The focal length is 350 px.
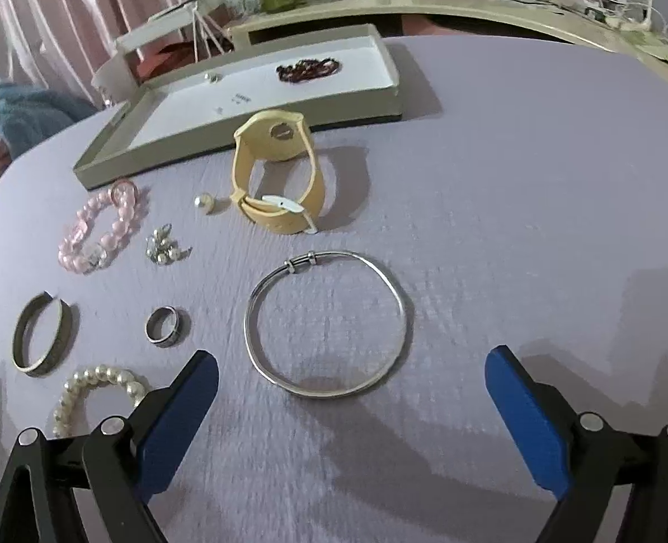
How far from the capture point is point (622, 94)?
8.89 inches

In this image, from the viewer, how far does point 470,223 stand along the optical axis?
6.52 inches

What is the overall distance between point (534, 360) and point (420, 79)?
0.834 ft

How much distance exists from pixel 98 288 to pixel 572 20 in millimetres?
859

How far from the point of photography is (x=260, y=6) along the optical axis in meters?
0.586

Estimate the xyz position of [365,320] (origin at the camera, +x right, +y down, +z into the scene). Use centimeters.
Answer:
(1.3, 2.1, 14.6)

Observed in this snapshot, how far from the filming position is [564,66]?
26.4cm

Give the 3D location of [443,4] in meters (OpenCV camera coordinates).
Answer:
(0.213, -0.533, 0.511)

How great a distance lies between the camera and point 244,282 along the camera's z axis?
0.169 m

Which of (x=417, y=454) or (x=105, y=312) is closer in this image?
(x=417, y=454)

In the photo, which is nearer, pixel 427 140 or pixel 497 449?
pixel 497 449

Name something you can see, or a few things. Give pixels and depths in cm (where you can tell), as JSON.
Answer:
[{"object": "thin silver bangle", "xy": [328, 323]}, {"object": "grey tray", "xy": [141, 161], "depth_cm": 24.4}, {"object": "yellow watch", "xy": [278, 172], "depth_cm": 21.5}, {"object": "pink bead bracelet", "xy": [99, 228]}, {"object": "dark red bracelet", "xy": [309, 70]}, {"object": "ring", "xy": [163, 326]}]

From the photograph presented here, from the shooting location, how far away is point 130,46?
1.749ft

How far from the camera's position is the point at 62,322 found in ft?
0.570

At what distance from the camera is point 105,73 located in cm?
52.2

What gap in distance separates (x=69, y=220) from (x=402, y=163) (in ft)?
0.948

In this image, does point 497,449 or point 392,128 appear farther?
point 392,128

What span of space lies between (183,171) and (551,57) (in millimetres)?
405
